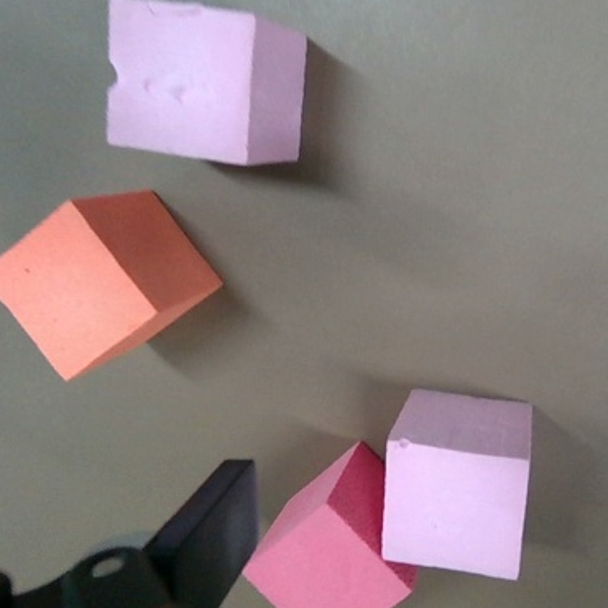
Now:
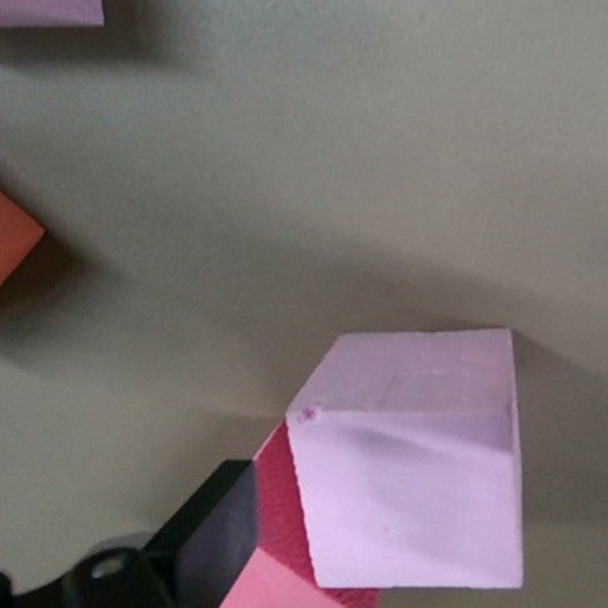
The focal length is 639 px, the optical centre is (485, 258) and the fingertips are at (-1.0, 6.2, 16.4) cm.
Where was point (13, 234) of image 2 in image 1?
[201, 282]
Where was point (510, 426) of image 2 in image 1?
[528, 472]
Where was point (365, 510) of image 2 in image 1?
[424, 512]
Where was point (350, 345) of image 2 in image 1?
[422, 398]
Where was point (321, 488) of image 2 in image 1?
[399, 494]
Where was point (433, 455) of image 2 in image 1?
[474, 483]
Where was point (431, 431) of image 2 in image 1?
[476, 467]
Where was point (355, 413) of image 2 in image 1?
[431, 448]
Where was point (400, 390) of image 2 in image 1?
[459, 436]
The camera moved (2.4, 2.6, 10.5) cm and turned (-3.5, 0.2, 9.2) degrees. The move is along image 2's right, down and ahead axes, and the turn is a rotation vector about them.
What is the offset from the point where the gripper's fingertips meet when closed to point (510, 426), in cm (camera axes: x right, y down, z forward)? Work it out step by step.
Same point in image 1: (528, 472)
Lens distortion: small
Without the rotation = (528, 472) rotated by (3.5, -0.2, -9.2) degrees = (555, 420)
Disparity in x = 555 − 510 = 45 px
Pixels from centre = 555 − 485 = 70 px
Depth = (focal length × move right − pixels from centre × move ahead) / disparity = (639 × 2.4 − 70 × 10.5) / 45 = (1533.6 − 735) / 45 = 798.6 / 45 = 17.7 cm
Right of the camera = (x − centre x) × depth / focal length = (510 − 485) × 17.7 / 639 = 0.7 cm
Down from the camera = (y − centre y) × depth / focal length = (426 − 258) × 17.7 / 639 = 4.7 cm
Offset = (right, down, depth) − fingertips = (0.7, 4.7, 17.7) − (-1.0, 6.2, 16.4) = (1.7, -1.5, 1.3) cm
Between the fingers? maybe
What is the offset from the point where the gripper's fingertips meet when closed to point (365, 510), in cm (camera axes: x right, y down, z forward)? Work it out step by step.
Same point in image 1: (424, 512)
Lens distortion: small
Without the rotation = (424, 512) rotated by (3.5, -0.2, -9.2) degrees = (461, 474)
Disparity in x = 461 − 365 = 96 px
Pixels from centre = 461 − 485 = -24 px
Depth = (focal length × move right − pixels from centre × move ahead) / disparity = (639 × 2.4 − (-24) × 10.5) / 96 = (1533.6 − (-252)) / 96 = 1785.6 / 96 = 18.6 cm
Right of the camera = (x − centre x) × depth / focal length = (365 − 485) × 18.6 / 639 = -3.5 cm
Down from the camera = (y − centre y) × depth / focal length = (510 − 258) × 18.6 / 639 = 7.3 cm
Offset = (right, down, depth) − fingertips = (-3.5, 7.3, 18.6) − (-1.0, 6.2, 16.4) = (-2.5, 1.1, 2.2) cm
Between the fingers? no
